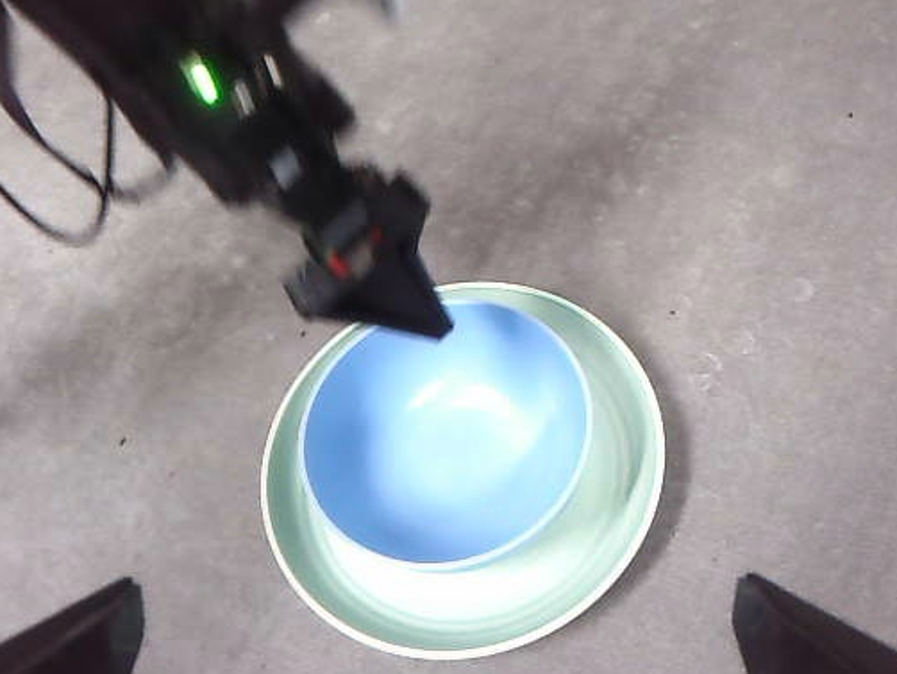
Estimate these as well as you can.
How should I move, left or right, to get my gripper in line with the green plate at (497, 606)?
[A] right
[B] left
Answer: [A] right
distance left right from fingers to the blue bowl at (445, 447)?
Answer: Right: 0.4 cm.
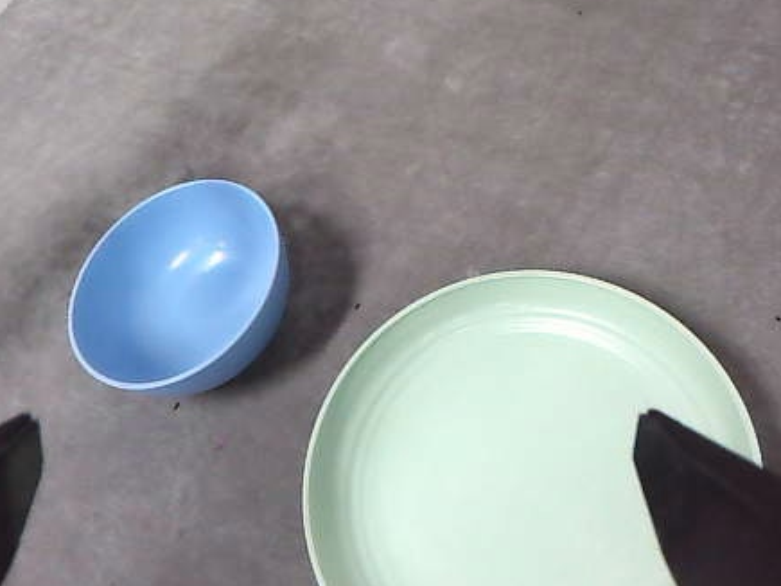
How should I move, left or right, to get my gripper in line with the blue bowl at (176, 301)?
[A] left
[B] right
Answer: [A] left
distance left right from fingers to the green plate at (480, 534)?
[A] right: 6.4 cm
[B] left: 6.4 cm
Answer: [A] right: 6.4 cm
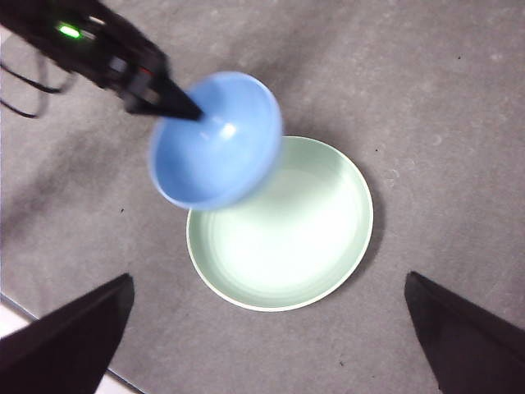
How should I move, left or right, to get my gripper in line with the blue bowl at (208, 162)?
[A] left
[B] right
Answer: [A] left
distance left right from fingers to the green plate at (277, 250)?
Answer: Right: 0.9 cm.
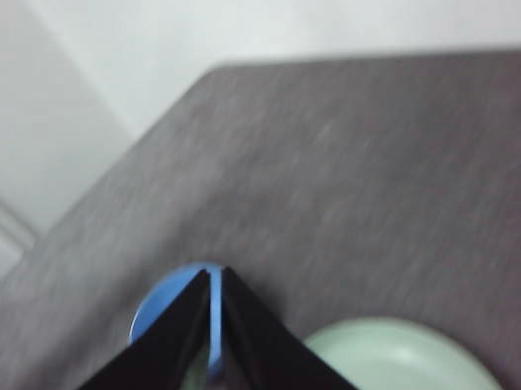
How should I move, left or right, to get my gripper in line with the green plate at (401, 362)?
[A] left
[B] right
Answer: [B] right
